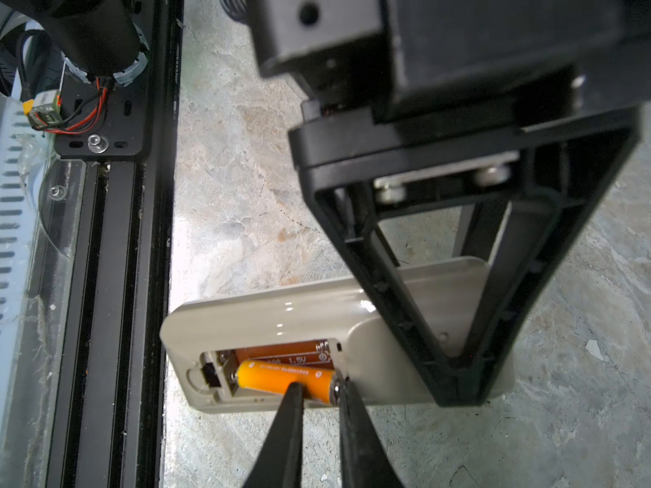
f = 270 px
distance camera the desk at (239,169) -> Somewhere near 260 mm.
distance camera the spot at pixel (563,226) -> Somewhere near 62 mm.
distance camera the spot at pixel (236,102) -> Somewhere near 276 mm.
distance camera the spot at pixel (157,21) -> Somewhere near 277 mm.
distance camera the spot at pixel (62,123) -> Somewhere near 225 mm.
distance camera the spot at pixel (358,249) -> Somewhere near 70 mm.
